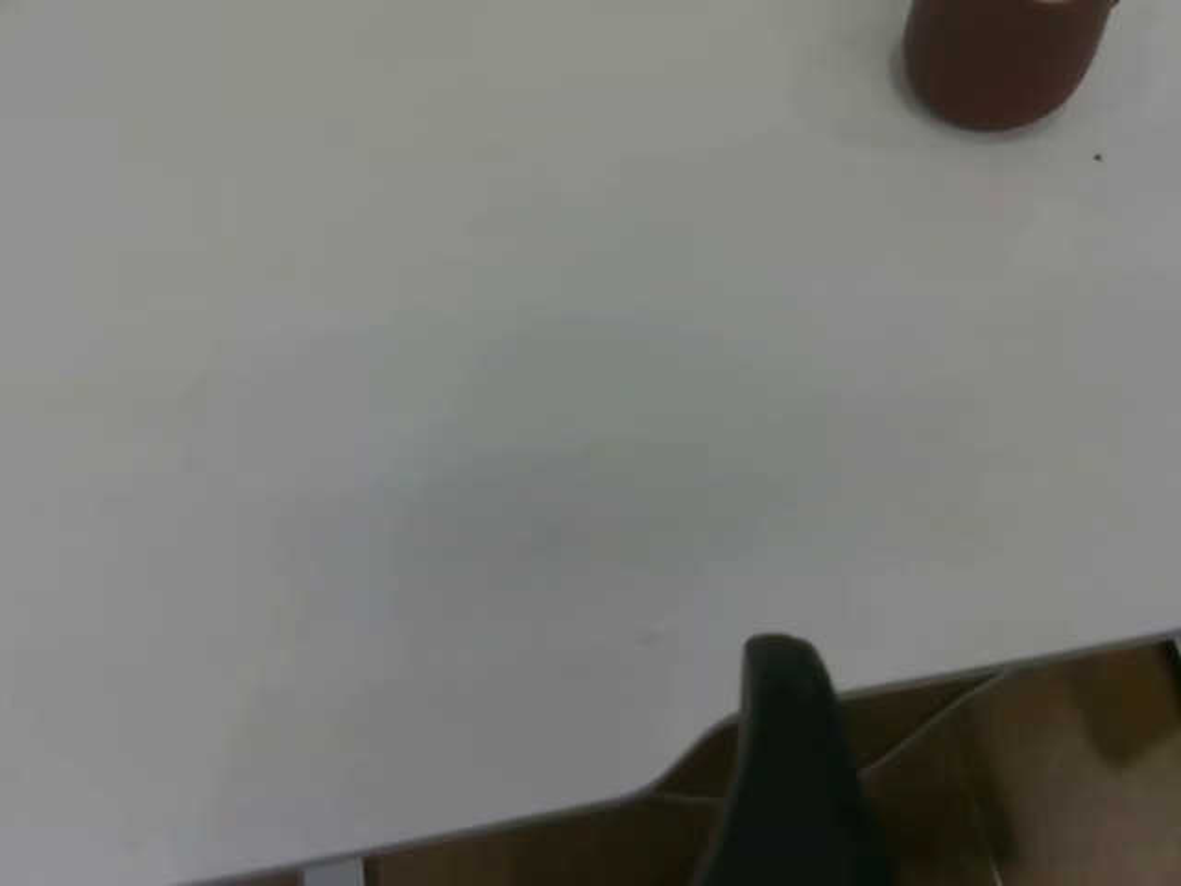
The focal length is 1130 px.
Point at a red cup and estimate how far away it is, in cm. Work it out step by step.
Position in the image: (995, 67)
Endpoints: (905, 66), (1089, 66)
Span in pixels = 1089 - 905 = 184 px
True span: about 8.8 cm
Depth = focal length * true span / span in pixels = 1130 * 8.8 / 184 = 54.0 cm
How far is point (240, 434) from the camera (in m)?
0.51
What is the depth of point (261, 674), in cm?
46.2
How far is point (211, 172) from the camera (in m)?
0.57
